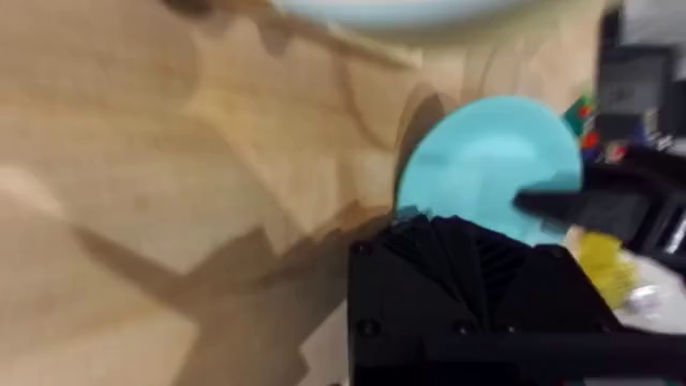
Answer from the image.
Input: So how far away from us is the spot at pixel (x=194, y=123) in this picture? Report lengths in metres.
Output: about 0.111 m
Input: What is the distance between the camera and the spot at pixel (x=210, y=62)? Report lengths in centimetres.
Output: about 11.2 cm
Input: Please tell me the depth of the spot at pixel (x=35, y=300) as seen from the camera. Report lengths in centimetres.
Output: about 8.7 cm
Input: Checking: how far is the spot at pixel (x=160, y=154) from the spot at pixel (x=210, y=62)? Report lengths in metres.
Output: about 0.030 m
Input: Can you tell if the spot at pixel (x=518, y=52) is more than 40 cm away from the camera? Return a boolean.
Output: false
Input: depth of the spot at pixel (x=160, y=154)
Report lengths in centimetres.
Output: about 10.4 cm
